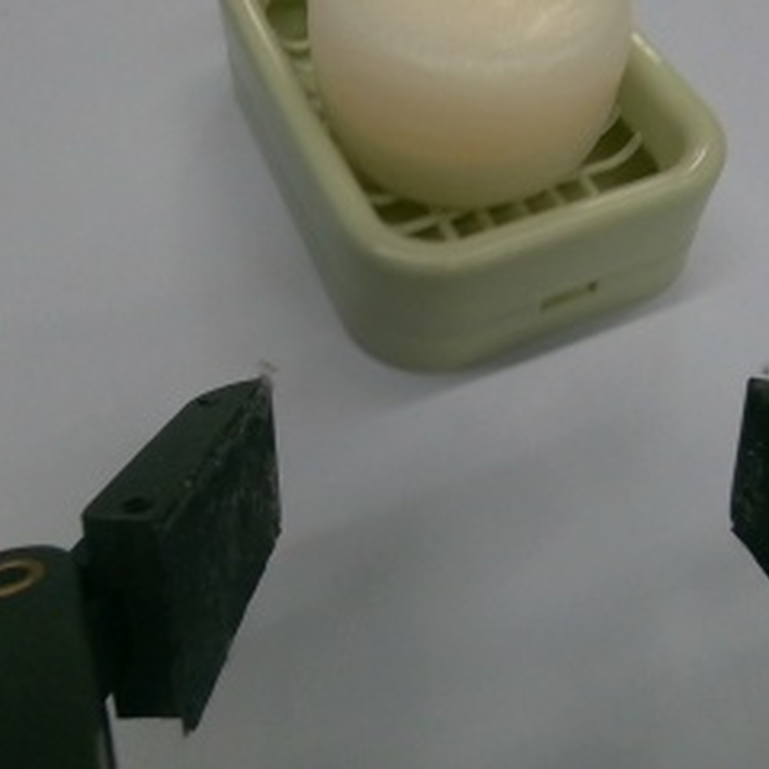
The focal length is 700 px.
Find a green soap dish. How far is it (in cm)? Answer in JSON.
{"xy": [453, 283], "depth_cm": 12.9}
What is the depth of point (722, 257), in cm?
16.9
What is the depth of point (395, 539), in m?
0.132
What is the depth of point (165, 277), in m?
0.161
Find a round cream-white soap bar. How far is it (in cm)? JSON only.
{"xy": [469, 84], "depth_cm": 12.7}
